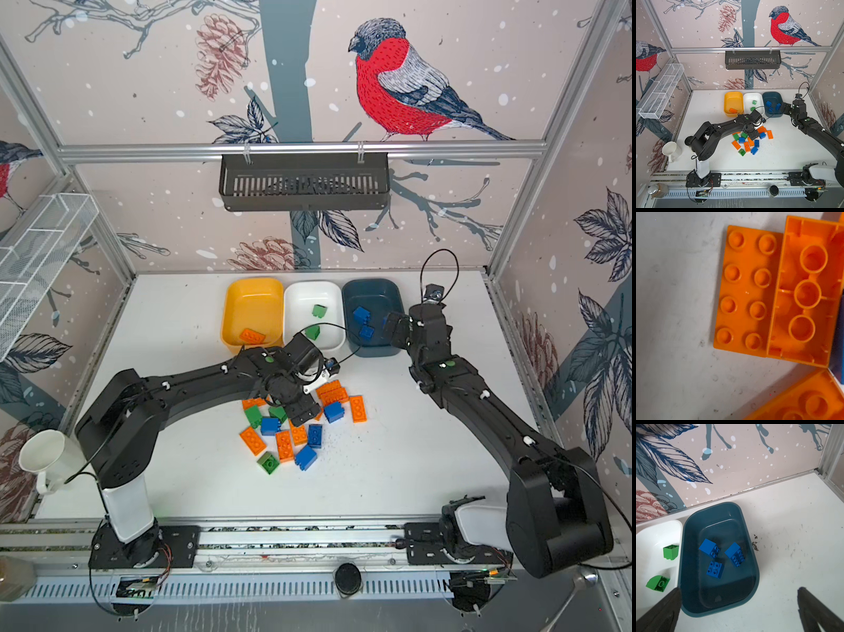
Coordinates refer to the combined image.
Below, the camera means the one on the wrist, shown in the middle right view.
<question>Estimate the real-world distance between the spot at pixel x=836, y=236 and the spot at pixel x=804, y=385. Round it.</question>
<answer>7 cm</answer>
<question>Estimate the real-world distance between the spot at pixel x=728, y=320 and the spot at pixel x=709, y=227. Round it.</question>
<answer>5 cm</answer>
<question>Estimate the real-world distance between the spot at pixel x=700, y=412 and the spot at pixel x=676, y=278. Round it.</question>
<answer>8 cm</answer>
